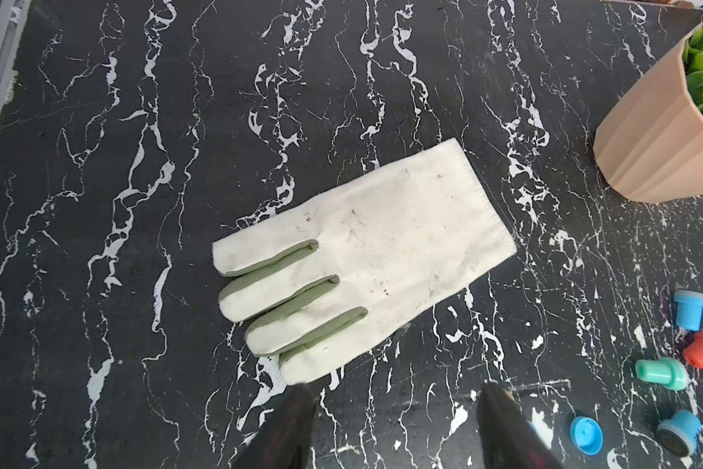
With y measured upward from the image's bottom edge, which of the white glove seen at (346, 264) or the potted plant seen at (667, 153) comes first when sorting by y ascending?
A. the potted plant
B. the white glove
Answer:
B
Would the left-right distance between the potted plant seen at (667, 153) and the white glove seen at (346, 264) start shrinking if the potted plant seen at (667, 153) rolled toward the right of the picture?
A. no
B. yes
Answer:
A
Which arrow key, left or right, moves a cursor on this image from the potted plant seen at (667, 153) toward the white glove seen at (346, 264)?
A. left
B. right
Answer:
A
